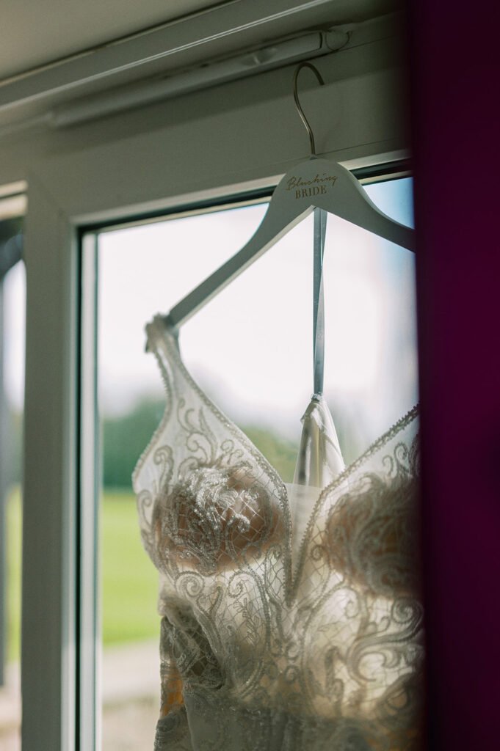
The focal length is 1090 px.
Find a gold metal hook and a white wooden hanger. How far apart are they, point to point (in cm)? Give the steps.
Gold metal hook: pixel (298, 102), depth ≈ 126.3 cm
White wooden hanger: pixel (292, 211), depth ≈ 120.4 cm
Gap in the image plane ≈ 13.6 cm
Depth gap = 126.3 − 120.4 = 5.9 cm
Straight-line distance = √(gap in the image plane² + depth gap²) = √(13.6² + 5.9²) = 14.8 cm
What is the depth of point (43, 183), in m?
1.54
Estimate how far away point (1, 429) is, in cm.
175.6
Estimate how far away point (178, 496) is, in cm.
123.6
